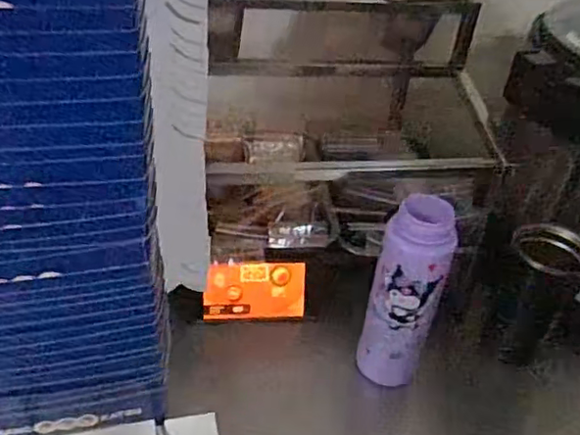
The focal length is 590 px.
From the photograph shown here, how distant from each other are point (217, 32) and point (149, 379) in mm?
394

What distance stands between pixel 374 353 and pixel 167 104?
33.7 cm

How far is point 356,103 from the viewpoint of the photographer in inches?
32.38

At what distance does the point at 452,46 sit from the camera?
28.65 inches

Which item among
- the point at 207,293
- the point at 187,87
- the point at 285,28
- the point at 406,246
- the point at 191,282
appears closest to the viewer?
the point at 187,87

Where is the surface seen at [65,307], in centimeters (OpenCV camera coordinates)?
(-19.1, 7.6, 50.2)

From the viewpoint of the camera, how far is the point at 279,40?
0.812m

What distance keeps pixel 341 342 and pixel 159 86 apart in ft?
1.281

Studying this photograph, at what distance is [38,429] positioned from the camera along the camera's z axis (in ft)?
1.809

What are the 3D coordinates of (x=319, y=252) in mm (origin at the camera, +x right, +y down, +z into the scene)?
(36, 42, 720)

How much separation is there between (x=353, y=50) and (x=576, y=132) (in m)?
0.298

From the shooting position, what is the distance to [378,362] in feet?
2.098

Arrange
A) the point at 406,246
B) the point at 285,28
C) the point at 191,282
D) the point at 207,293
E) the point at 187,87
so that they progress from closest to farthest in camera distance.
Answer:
1. the point at 187,87
2. the point at 406,246
3. the point at 191,282
4. the point at 207,293
5. the point at 285,28

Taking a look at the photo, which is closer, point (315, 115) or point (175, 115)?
point (175, 115)

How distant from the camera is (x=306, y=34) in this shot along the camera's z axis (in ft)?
2.630

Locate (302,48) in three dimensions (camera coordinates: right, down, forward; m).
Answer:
(0.017, -0.232, 0.812)

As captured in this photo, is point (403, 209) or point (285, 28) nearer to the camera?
point (403, 209)

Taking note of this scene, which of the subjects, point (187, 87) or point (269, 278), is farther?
point (269, 278)

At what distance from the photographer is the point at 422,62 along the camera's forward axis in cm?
76.3

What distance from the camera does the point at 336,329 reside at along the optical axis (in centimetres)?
72.7

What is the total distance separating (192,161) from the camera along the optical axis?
549mm

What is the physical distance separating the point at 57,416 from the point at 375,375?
32.7 cm

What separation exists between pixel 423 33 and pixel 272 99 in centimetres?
22.7
